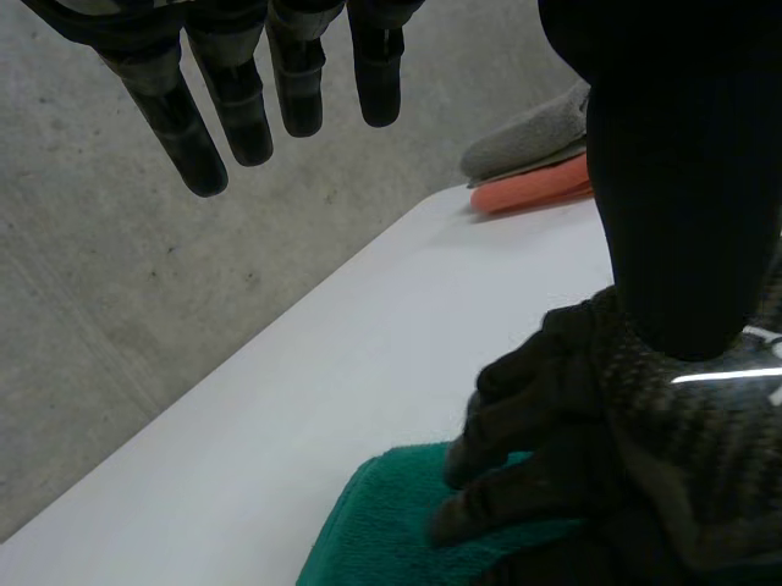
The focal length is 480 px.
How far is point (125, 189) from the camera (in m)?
0.600
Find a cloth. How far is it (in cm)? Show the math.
Location: (544, 137)
Edges: (518, 117), (545, 164)
Size in the image = √((545 - 518)² + (164 - 117)²) = 54 px
Real size ≈ 6.7 cm
Distance from the camera = focal length · real size / size in the image = 480 · 6.7 / 54 = 59.6 cm
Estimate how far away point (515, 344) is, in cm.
38.4
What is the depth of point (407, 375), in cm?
41.6
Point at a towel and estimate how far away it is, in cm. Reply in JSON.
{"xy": [560, 183], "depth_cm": 57.0}
